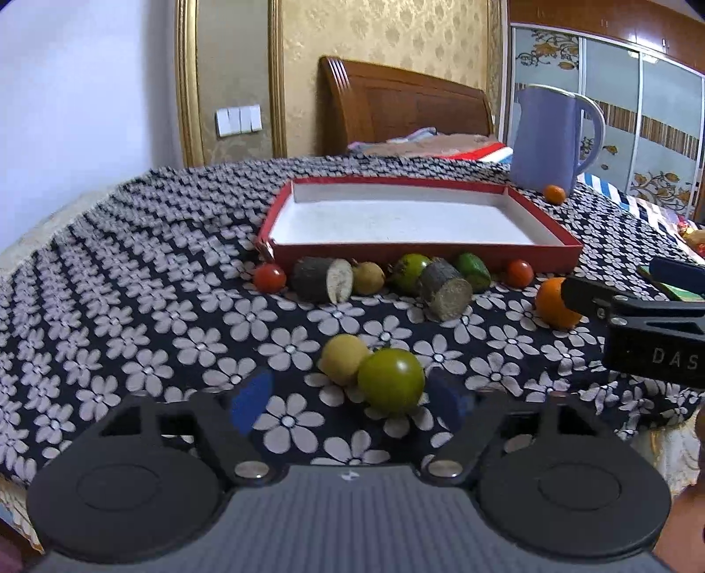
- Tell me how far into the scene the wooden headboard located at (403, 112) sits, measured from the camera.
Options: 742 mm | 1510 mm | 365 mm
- 1510 mm
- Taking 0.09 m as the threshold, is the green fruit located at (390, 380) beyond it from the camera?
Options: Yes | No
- Yes
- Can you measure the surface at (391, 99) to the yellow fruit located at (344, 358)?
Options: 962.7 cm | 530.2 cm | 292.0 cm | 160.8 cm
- 160.8 cm
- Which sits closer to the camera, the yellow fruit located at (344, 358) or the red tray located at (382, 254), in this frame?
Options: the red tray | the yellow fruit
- the yellow fruit
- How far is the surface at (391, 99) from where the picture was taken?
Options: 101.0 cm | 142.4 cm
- 142.4 cm
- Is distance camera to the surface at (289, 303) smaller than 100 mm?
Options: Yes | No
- No
